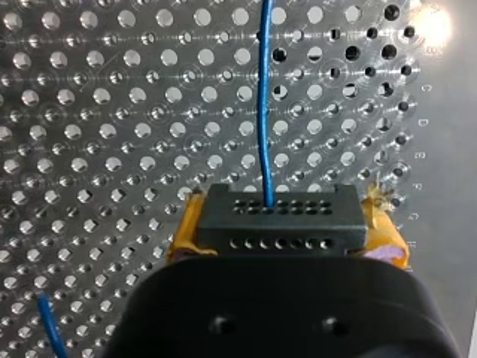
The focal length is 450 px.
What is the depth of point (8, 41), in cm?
24.1
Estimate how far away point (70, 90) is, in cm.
25.3
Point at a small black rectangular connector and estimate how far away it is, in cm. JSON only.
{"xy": [313, 223], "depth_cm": 11.1}
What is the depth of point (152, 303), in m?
0.078
